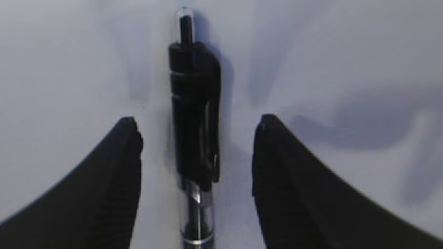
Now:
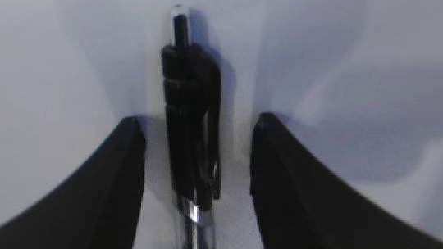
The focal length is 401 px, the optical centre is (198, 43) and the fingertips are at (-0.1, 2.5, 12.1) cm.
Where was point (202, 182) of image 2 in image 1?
[203, 165]
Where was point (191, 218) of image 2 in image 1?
[194, 198]
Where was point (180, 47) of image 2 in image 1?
[185, 45]
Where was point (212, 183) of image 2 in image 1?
[212, 168]
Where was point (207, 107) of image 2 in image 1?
[208, 98]
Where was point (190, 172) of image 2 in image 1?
[193, 156]
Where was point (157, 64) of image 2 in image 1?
[164, 58]
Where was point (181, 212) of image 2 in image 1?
[185, 193]
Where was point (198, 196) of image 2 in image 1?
[199, 178]
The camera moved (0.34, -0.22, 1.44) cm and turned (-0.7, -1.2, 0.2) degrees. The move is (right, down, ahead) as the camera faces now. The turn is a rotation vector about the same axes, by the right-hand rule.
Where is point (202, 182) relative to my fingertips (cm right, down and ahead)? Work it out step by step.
In image 1: (203, 165)
Lens distortion: small
With the camera's turn undone = (203, 165) rotated by (0.7, 1.2, -0.2) degrees = (212, 160)
Shift in y = 160 - 182 = -22 px
Pixels from centre = 160 - 43 = 117 px
Depth = (focal length * move down - pixels from centre * move ahead) / shift = (401 * (-0.22) - 117 * 1.44) / (-22) = (-88.22 - 168.48) / (-22) = -256.7 / (-22) = 11.7 cm
Right of the camera = (x - centre x) * depth / focal length = (202 - 198) * 11.7 / 401 = 0.1 cm
Down from the camera = (y - centre y) * depth / focal length = (182 - 43) * 11.7 / 401 = 4.1 cm
From the fingertips = (right, down, depth) - fingertips = (0.1, 4.1, 11.7) - (-0.1, 2.5, 12.1) = (0.2, 1.6, -0.4) cm
If I closed now, would that point be between the fingertips? maybe
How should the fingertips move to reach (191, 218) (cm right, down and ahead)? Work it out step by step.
In image 1: (194, 198)
Lens distortion: small
With the camera's turn undone = (194, 198) rotated by (0.7, 1.2, -0.2) degrees = (203, 192)
Shift in y = 192 - 218 = -26 px
Pixels from centre = 192 - 43 = 149 px
Depth = (focal length * move down - pixels from centre * move ahead) / shift = (401 * (-0.22) - 149 * 1.44) / (-26) = (-88.22 - 214.56) / (-26) = -302.78 / (-26) = 11.6 cm
Right of the camera = (x - centre x) * depth / focal length = (191 - 198) * 11.6 / 401 = -0.2 cm
Down from the camera = (y - centre y) * depth / focal length = (218 - 43) * 11.6 / 401 = 5.1 cm
From the fingertips = (right, down, depth) - fingertips = (-0.2, 5.1, 11.6) - (-0.1, 2.5, 12.1) = (-0.1, 2.6, -0.5) cm
If I closed now, would that point be between the fingertips? no
